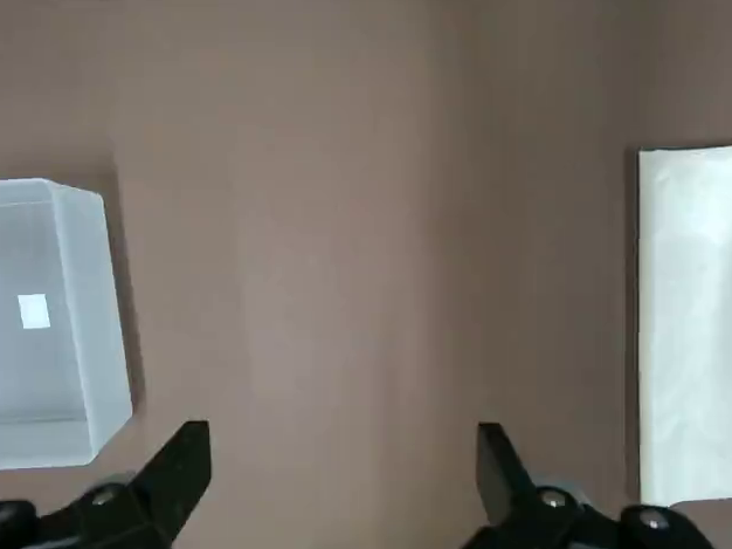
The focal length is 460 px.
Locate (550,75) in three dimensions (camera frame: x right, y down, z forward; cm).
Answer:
(22.3, -24.1, 54.8)

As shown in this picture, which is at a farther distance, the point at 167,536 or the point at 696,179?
the point at 696,179

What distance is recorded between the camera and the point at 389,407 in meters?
0.597

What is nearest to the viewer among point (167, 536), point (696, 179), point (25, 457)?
point (167, 536)

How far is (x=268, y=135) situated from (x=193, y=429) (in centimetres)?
48.7

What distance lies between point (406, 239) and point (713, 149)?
393mm

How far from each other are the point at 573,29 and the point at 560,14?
2.4 cm

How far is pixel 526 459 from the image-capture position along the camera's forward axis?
0.601 m

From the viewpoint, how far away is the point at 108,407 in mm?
541

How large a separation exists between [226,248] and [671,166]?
0.565 meters

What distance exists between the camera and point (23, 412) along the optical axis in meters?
0.605

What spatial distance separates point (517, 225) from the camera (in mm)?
568

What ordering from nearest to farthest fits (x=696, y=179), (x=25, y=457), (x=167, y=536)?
1. (x=167, y=536)
2. (x=25, y=457)
3. (x=696, y=179)

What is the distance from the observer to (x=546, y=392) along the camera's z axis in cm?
59.1

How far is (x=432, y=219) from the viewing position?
570mm

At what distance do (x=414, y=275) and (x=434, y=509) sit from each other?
32.4cm

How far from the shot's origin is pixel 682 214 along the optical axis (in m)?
0.560

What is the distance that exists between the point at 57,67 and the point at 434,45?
461mm

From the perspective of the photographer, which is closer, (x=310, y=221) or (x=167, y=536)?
(x=167, y=536)

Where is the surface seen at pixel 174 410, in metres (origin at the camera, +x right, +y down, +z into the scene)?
(-0.257, 0.182, 0.605)

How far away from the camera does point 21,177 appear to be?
576 mm

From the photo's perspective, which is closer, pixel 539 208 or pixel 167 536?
pixel 167 536

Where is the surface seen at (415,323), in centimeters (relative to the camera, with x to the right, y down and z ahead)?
(6.4, 6.3, 58.5)
